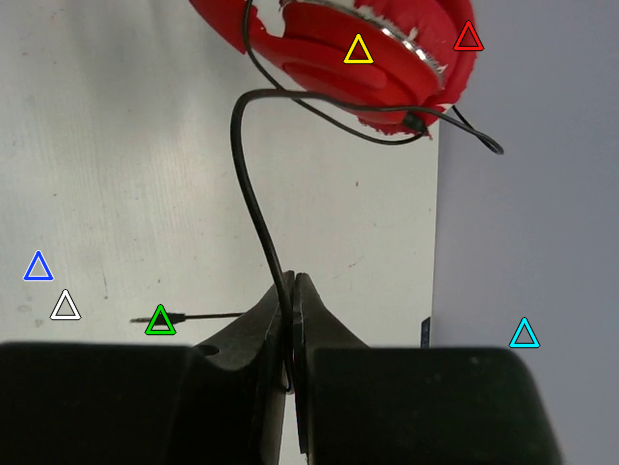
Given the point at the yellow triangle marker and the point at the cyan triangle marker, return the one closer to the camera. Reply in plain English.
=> Of the point at the cyan triangle marker and the point at the yellow triangle marker, the one nearer the lens is the point at the yellow triangle marker.
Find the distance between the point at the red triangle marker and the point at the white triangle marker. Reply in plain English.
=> In the real scene, the point at the red triangle marker and the point at the white triangle marker are separated by 0.327m, point to point.
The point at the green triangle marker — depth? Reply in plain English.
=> From the viewpoint of this photo, the point at the green triangle marker is 0.345m away.
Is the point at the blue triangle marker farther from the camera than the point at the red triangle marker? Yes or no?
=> yes
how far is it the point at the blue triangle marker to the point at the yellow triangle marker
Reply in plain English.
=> As the crow flies, the point at the blue triangle marker to the point at the yellow triangle marker is 0.267m.
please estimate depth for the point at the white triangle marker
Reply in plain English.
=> Along the camera's viewing axis, the point at the white triangle marker is 0.289m out.
